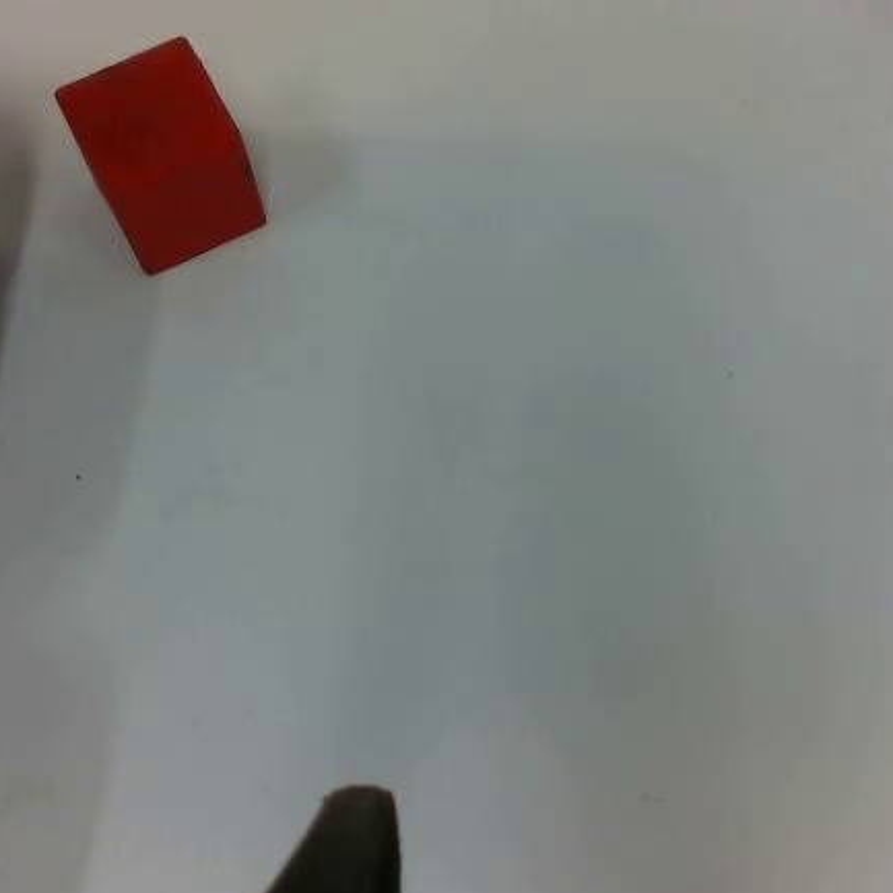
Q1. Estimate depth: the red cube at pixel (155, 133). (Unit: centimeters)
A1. Approximately 41.8 cm.

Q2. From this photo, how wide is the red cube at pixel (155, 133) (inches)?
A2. Approximately 1.9 in.

